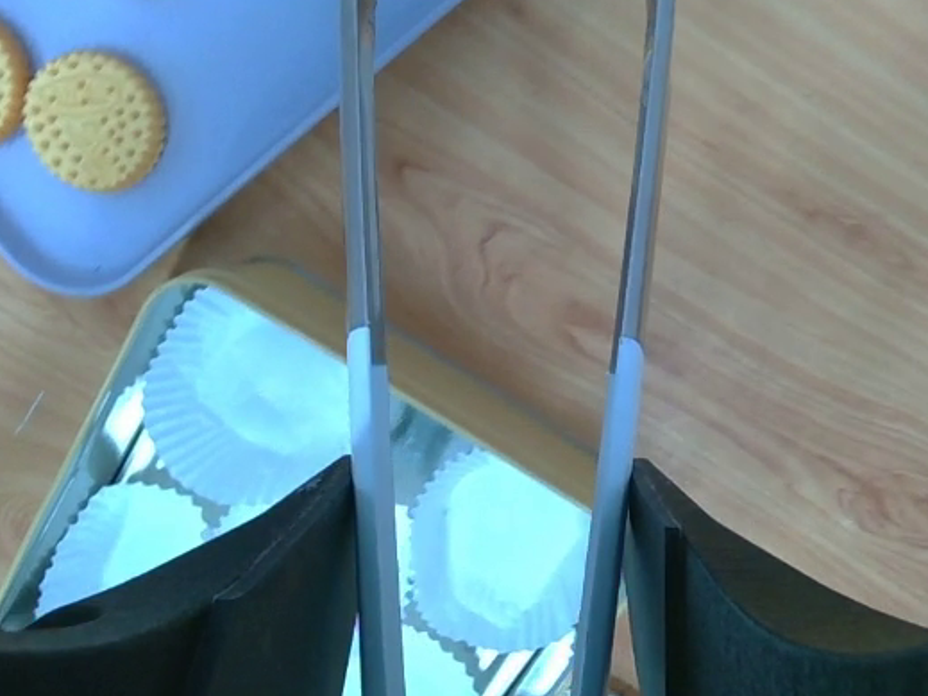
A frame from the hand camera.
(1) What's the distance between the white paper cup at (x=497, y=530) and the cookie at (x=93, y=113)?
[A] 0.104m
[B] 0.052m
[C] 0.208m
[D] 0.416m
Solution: C
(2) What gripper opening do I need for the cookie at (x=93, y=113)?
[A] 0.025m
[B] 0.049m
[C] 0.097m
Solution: B
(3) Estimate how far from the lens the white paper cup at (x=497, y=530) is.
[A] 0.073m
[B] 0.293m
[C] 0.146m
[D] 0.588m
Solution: B
